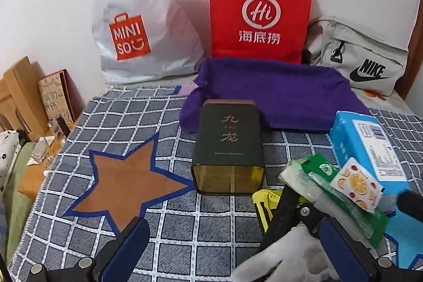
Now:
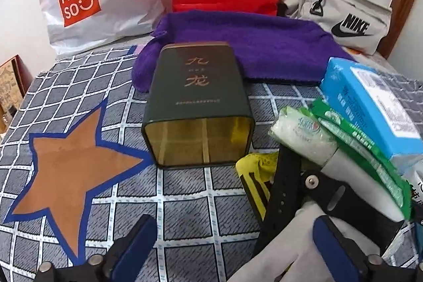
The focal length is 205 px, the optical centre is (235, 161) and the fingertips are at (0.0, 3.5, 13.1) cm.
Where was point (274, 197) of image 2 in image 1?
[274, 220]
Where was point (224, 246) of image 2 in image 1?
[237, 249]
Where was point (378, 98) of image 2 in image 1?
[371, 148]
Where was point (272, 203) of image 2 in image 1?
[272, 224]
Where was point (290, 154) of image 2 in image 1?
[291, 192]
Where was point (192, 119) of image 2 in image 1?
[224, 165]
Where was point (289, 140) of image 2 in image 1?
[291, 183]
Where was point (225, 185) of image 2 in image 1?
[243, 209]
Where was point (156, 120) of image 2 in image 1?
[201, 164]
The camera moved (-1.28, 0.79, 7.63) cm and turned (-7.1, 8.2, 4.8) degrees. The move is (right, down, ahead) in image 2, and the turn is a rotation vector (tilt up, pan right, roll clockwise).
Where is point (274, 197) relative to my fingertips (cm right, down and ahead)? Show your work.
Same point in image 1: (274, 220)
Lens distortion: small
With the camera's turn undone = (274, 220) rotated by (7.1, -8.2, -4.8) degrees = (247, 190)
Parallax in x = 247 - 274 = -27 px
Pixels from centre = 247 - 235 = 12 px
Depth = (focal length × move right - pixels from centre × move ahead) / parallax = (205 × (-1.28) - 12 × 7.63) / (-27) = (-262.4 - 91.56) / (-27) = -353.96 / (-27) = 13.1 cm
Right of the camera = (x - centre x) × depth / focal length = (274 - 235) × 13.1 / 205 = 2.5 cm
Down from the camera = (y - centre y) × depth / focal length = (197 - 161) × 13.1 / 205 = 2.3 cm
From the fingertips = (right, down, depth) - fingertips = (2.5, 2.3, 13.1) - (0.0, 3.5, 13.1) = (2.5, -1.2, 0.0) cm
Between the fingers? maybe
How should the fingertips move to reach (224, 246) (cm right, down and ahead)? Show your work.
Same point in image 1: (237, 249)
Lens distortion: too large to triangulate
Depth ≈ 14.3 cm
Right of the camera ≈ -0.8 cm
Down from the camera ≈ 6.3 cm
From the fingertips = (right, down, depth) - fingertips = (-0.8, 6.3, 14.3) - (0.0, 3.5, 13.1) = (-0.8, 2.8, 1.2) cm
Between the fingers? no
